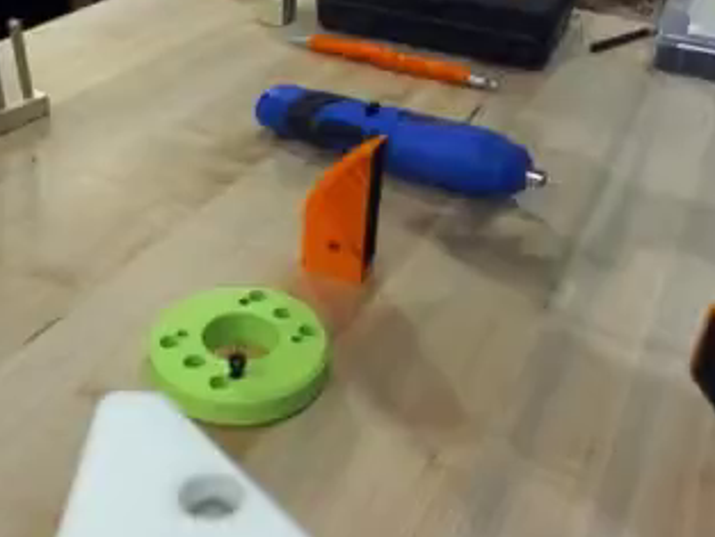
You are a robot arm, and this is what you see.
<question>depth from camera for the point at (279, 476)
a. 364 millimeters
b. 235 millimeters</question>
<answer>a.</answer>
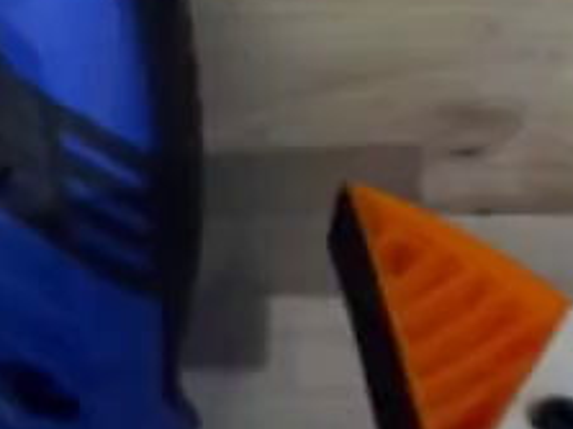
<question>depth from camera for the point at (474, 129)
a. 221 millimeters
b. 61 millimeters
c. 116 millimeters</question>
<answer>a.</answer>
